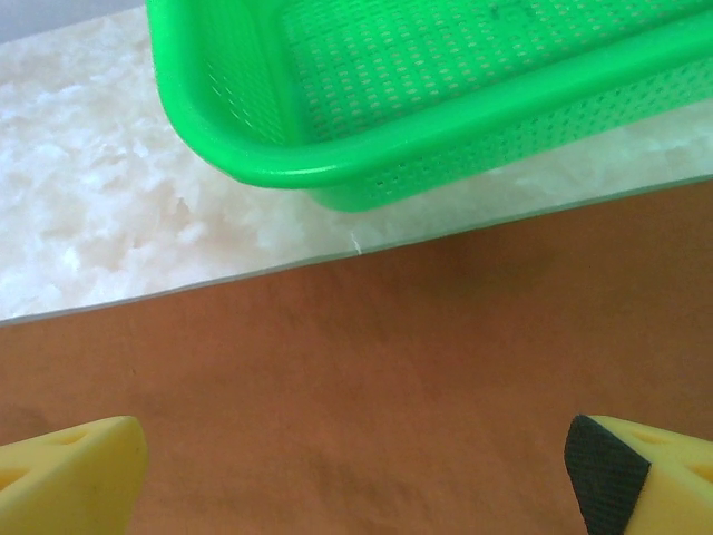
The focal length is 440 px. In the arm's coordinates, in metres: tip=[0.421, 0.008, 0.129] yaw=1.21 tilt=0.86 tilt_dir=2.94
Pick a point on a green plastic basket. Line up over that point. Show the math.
Green plastic basket: pixel (360, 103)
Spot straight below the gripper: (404, 447)
Error right in the picture ≈ -0.017 m
Error up in the picture ≈ 0.199 m
Picture right, in the arm's axes = (cos(yaw), sin(yaw)) = (cos(1.21), sin(1.21)) = (0.353, 0.936)
Picture up, in the arm's axes = (-sin(yaw), cos(yaw)) = (-0.936, 0.353)
Move = error right × picture right + error up × picture up = -0.017 × (0.353, 0.936) + 0.199 × (-0.936, 0.353) = (-0.192, 0.054) m
Goal = tip + move = (0.421, 0.008) + (-0.192, 0.054) = (0.229, 0.062) m
Length of the move = √((-0.192)² + 0.054²) = 0.199 m
Lined up to begin with (within 0.02 m)? 0.199 ≥ 0.02, so no
